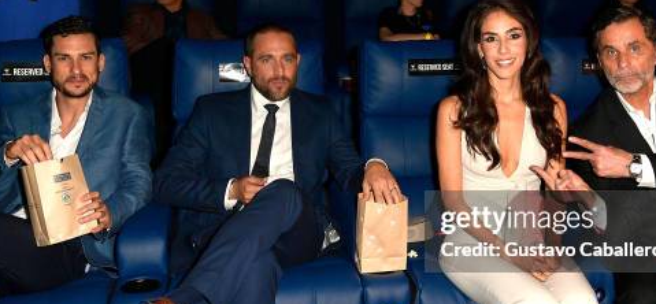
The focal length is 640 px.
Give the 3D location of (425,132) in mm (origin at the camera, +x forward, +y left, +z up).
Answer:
(2814, -432, 88)

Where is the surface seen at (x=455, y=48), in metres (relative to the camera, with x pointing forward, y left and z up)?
(2.79, -0.56, 0.45)

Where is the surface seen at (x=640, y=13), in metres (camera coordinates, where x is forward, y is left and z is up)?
(2.21, -1.10, 0.49)

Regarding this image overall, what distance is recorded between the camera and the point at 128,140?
7.96 feet

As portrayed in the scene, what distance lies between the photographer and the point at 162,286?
2.03 metres

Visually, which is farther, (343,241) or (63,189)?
(343,241)

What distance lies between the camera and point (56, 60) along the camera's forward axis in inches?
95.7

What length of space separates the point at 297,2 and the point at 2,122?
2936mm

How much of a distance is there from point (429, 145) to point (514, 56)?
2.39 ft

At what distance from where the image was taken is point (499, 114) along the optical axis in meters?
2.27

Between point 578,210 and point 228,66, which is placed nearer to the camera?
point 578,210

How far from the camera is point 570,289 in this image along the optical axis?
1.96 m

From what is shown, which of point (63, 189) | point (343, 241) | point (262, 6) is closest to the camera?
point (63, 189)

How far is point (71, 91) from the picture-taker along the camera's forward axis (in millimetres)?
2401

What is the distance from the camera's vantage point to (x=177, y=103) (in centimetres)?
276

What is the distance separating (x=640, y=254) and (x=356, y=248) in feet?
3.23

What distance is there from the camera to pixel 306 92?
8.84ft

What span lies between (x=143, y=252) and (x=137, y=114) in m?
0.62

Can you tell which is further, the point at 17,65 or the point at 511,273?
the point at 17,65

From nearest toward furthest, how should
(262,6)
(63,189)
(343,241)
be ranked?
(63,189)
(343,241)
(262,6)

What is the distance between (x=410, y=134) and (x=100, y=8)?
372cm

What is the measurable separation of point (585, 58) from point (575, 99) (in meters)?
0.19

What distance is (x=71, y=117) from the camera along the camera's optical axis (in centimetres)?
247
